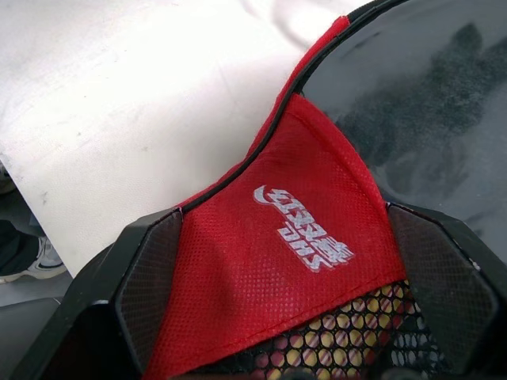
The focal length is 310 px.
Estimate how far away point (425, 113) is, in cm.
11.0
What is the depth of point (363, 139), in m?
0.113
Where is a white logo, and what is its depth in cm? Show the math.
Pixel: (315, 248)
Edges: (256, 190), (336, 265)
Size in pixels = sqrt((336 - 256)^2 + (265 - 190)^2) = 110 px
True size: about 3.6 cm
Depth = focal length * true size / size in pixels = 310 * 3.6 / 110 = 10.1 cm
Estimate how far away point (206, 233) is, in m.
0.098
